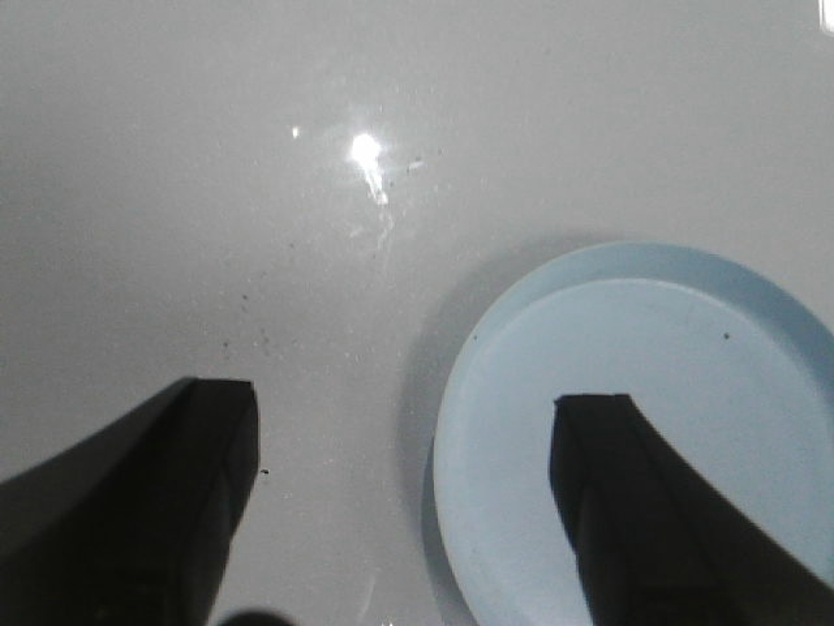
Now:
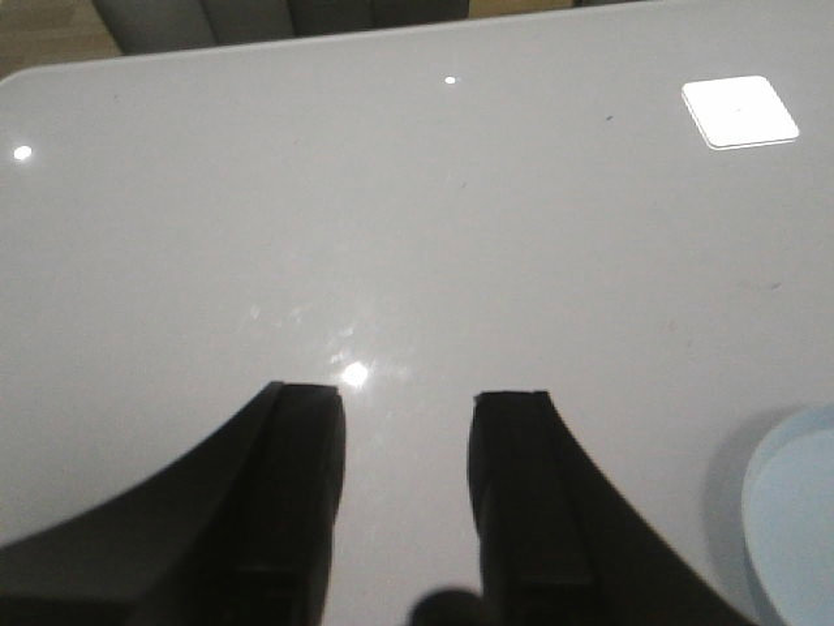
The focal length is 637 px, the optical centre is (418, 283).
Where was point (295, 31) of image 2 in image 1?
out of view
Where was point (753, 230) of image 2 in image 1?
out of view
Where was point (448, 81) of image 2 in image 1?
out of view
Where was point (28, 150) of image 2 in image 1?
out of view
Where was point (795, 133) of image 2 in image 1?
out of view
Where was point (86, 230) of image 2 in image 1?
out of view
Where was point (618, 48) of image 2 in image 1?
out of view
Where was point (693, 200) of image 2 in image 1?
out of view
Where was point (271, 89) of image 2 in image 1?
out of view
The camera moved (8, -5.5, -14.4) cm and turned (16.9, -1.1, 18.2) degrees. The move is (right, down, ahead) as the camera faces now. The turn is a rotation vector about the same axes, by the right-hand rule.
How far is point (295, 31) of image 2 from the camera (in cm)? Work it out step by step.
Same point in image 1: out of view, so can't triangulate
Depth ≈ 98.8 cm
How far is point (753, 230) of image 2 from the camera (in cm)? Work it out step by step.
Same point in image 1: out of view, so can't triangulate
Depth ≈ 52.5 cm
